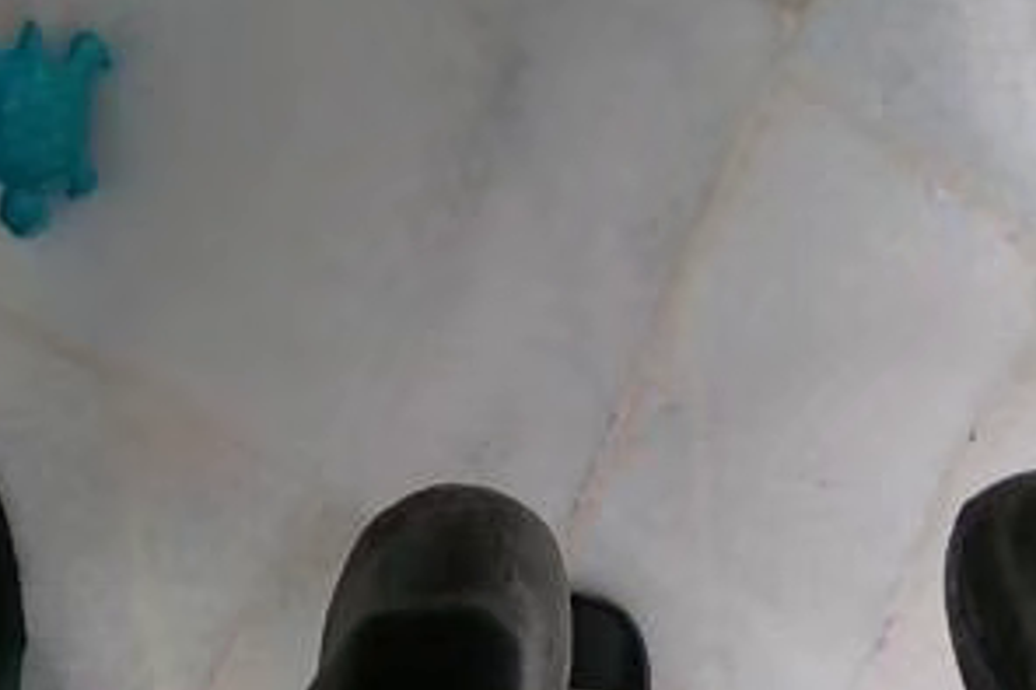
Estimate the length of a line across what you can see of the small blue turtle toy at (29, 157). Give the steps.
True span: about 9.2 cm
Edge pixels: (29, 22), (29, 236)
Span in pixels = 236 - 22 = 214 px
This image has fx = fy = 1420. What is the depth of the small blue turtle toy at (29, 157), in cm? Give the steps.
Distance = focal length * true span / span in pixels = 1420 * 9.2 / 214 = 61.0 cm
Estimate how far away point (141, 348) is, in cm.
62.7
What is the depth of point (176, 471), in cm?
63.0
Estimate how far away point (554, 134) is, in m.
0.619
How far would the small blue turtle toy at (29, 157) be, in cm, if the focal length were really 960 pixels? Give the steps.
Distance = focal length * true span / span in pixels = 960 * 9.2 / 214 = 41.3 cm
